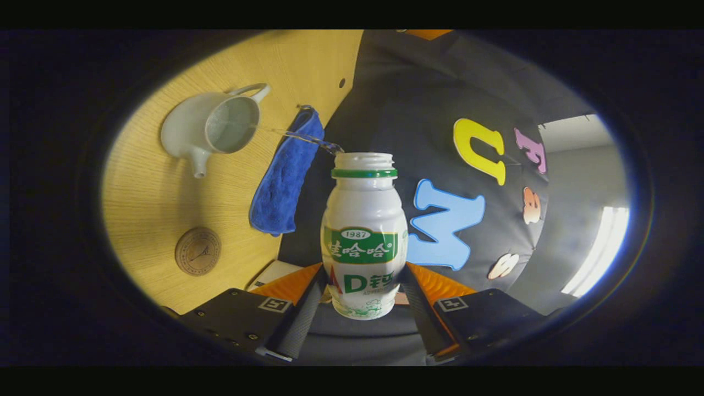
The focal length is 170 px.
Q: Looking at the bottle, how wide is it?
A: About 0.055 m.
Q: Could you estimate how far the bottle is from the camera?
A: About 0.092 m.
